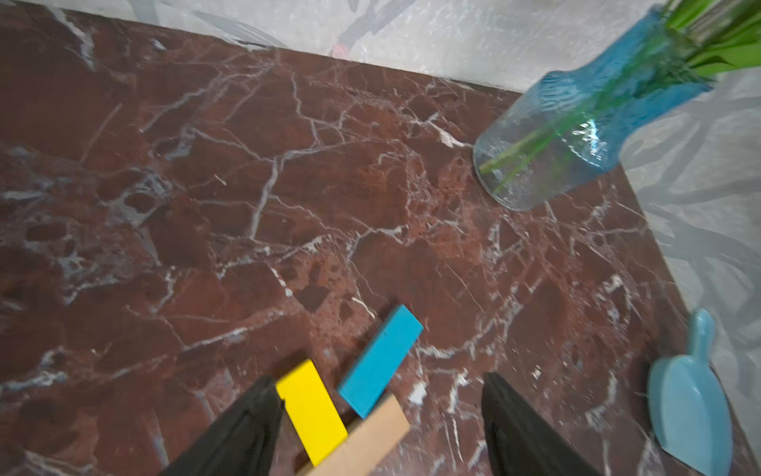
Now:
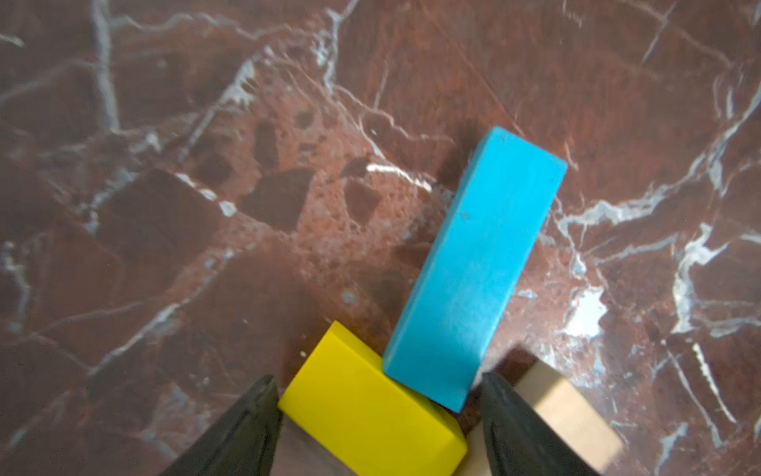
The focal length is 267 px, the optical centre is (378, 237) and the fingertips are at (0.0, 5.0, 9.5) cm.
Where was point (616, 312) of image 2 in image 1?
[429, 395]
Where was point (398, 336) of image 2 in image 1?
[347, 374]
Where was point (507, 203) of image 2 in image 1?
[400, 334]
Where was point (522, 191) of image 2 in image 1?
[406, 331]
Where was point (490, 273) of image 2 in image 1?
[388, 362]
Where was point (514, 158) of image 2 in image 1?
[406, 318]
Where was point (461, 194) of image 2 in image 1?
[385, 325]
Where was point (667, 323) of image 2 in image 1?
[445, 406]
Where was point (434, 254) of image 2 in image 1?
[370, 346]
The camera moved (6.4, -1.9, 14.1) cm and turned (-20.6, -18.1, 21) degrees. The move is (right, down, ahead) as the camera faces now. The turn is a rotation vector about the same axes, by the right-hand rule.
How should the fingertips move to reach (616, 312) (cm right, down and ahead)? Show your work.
Match in image 1: (429, 395)
Lens distortion: small
With the camera's turn undone = (429, 395) rotated by (20.6, 18.1, -21) degrees = (551, 255)
Parallax in x = 551 - 616 = -65 px
Pixels from centre = 551 - 378 = 173 px
Depth = (focal length * move right - pixels from centre * move ahead) / parallax = (267 * 6.4 - 173 * 14.1) / (-65) = (1708.8 - 2439.3) / (-65) = -730.5 / (-65) = 11.2 cm
Right of the camera ~ 10.1 cm
Down from the camera ~ 3.0 cm
From the fingertips = (right, down, depth) - fingertips = (10.1, 3.0, 11.2) - (0.0, 5.0, 9.5) = (10.1, -2.0, 1.7) cm
Between the fingers? no
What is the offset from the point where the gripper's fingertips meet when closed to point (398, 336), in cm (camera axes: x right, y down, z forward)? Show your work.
Match in image 1: (347, 374)
Lens distortion: small, but non-square pixels can throw off triangulation
Estimated depth ~ 9.3 cm
Right of the camera ~ 0.7 cm
Down from the camera ~ 3.2 cm
From the fingertips = (right, down, depth) - fingertips = (0.7, 3.2, 9.3) - (0.0, 5.0, 9.5) = (0.7, -1.8, -0.2) cm
Between the fingers? maybe
